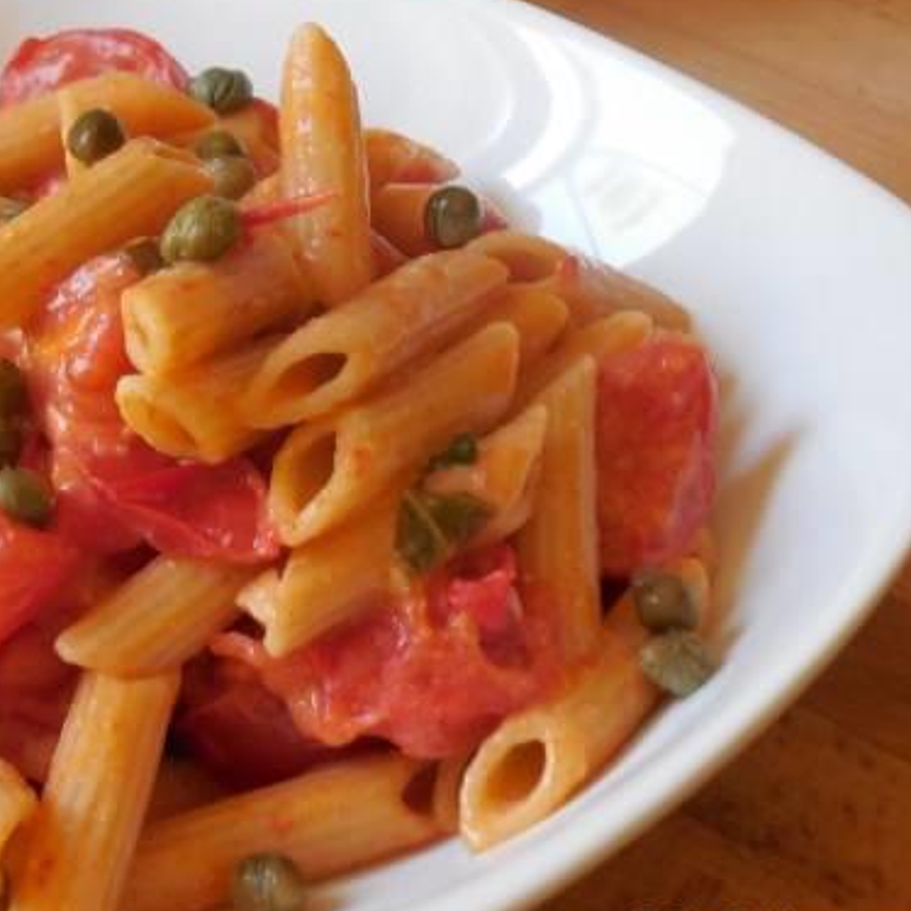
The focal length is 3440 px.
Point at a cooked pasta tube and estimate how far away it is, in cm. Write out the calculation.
Pixel: (283, 826)
Edge pixels: (127, 882), (412, 790)
Apparent size = √((412 − 127)² + (882 − 790)²) = 299 px
Actual size ≈ 3.9 cm
Depth = focal length × actual size / apparent size = 3440 × 3.9 / 299 = 44.9 cm
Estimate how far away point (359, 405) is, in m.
0.467
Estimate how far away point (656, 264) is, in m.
0.541
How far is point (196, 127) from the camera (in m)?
0.543
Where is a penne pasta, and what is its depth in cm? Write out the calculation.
Pixel: (390, 434)
Edge pixels: (271, 515), (517, 347)
Apparent size = √((517 − 271)² + (515 − 347)²) = 298 px
Actual size ≈ 4.1 cm
Depth = focal length × actual size / apparent size = 3440 × 4.1 / 298 = 47.3 cm
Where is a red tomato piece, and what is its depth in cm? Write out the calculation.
Pixel: (425, 663)
Edge pixels: (278, 695), (556, 627)
Apparent size = √((556 − 278)² + (695 − 627)²) = 286 px
Actual size ≈ 3.8 cm
Depth = focal length × actual size / apparent size = 3440 × 3.8 / 286 = 45.7 cm
